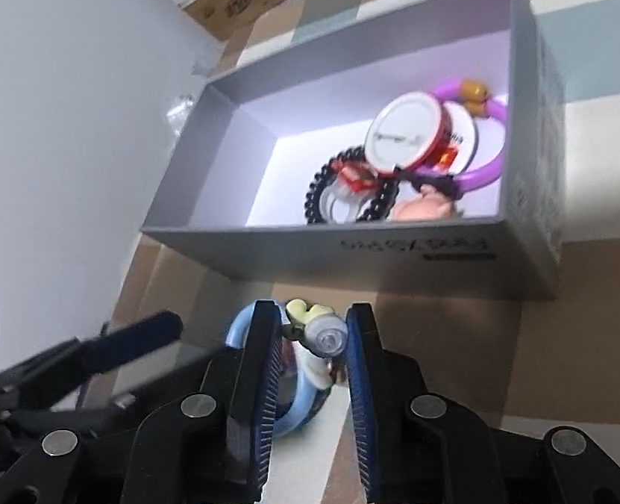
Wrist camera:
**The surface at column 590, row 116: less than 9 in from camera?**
yep

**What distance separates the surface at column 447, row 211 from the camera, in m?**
In camera coordinates, the surface at column 447, row 211 has a depth of 0.168 m.

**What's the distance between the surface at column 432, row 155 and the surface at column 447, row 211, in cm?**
A string stretched from the surface at column 432, row 155 to the surface at column 447, row 211 would measure 3.2 cm.

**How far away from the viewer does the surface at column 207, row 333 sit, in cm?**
The distance from the camera to the surface at column 207, row 333 is 25.6 cm.

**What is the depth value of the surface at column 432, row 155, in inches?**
Measured from the camera, the surface at column 432, row 155 is 7.4 in away.

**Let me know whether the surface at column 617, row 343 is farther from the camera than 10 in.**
nope

